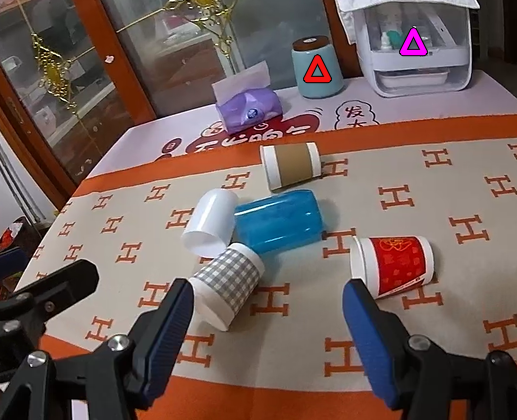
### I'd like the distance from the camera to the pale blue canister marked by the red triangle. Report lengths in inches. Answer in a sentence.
I'd say 23.6 in.

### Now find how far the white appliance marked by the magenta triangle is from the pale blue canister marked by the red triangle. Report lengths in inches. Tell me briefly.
Looks like 8.8 in.

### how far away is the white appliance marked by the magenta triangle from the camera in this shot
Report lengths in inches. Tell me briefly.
About 18.6 in.

